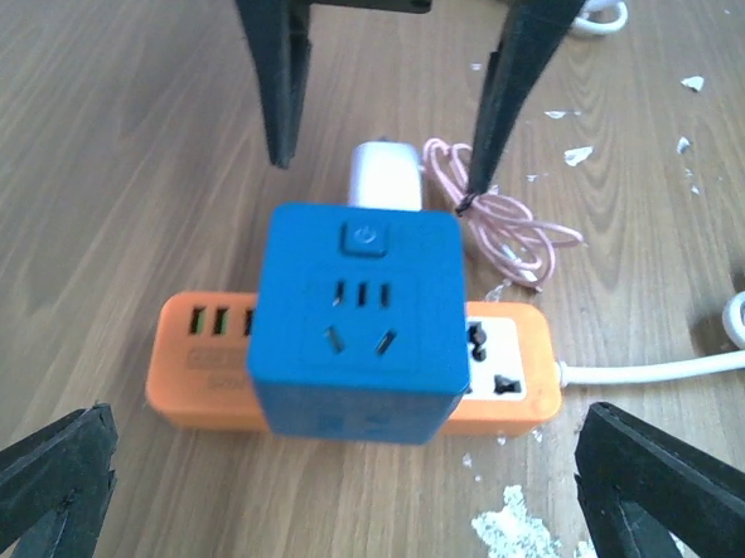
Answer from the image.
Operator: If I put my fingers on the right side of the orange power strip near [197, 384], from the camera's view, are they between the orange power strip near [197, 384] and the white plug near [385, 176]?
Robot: Yes.
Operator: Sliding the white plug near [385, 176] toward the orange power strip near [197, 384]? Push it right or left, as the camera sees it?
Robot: Left.
